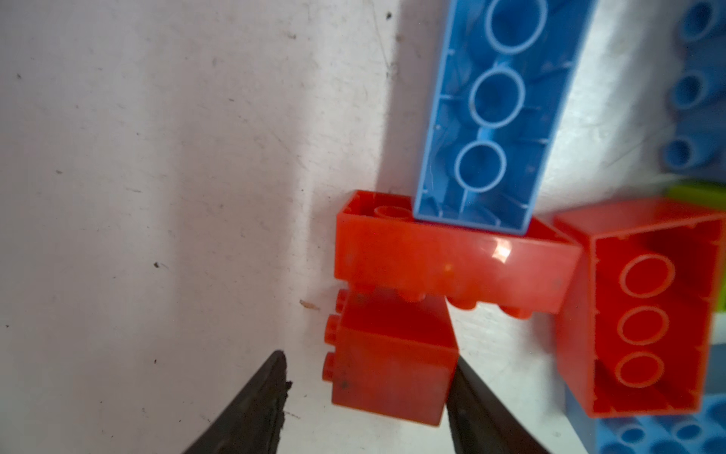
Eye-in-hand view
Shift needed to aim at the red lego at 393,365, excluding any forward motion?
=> Right by 9 millimetres and up by 16 millimetres
